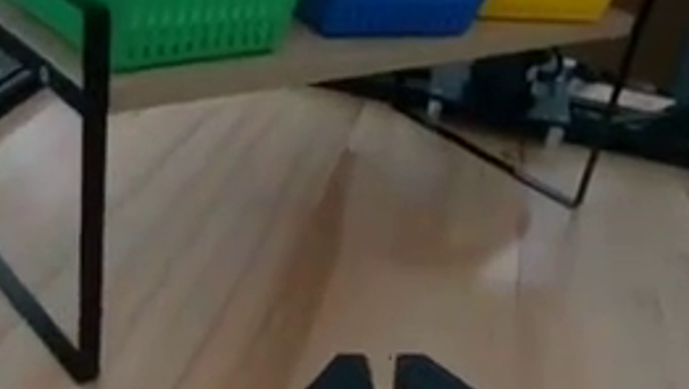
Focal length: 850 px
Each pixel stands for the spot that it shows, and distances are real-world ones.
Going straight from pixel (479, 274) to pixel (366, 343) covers 4.5 in.
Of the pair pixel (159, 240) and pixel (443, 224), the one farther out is pixel (443, 224).
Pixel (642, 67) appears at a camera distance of 94.4 in.
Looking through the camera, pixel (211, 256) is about 19.9 in away.
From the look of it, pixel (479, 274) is 21.3 in from the camera.
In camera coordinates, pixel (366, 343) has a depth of 18.0 in.
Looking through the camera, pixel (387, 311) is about 19.1 in away.
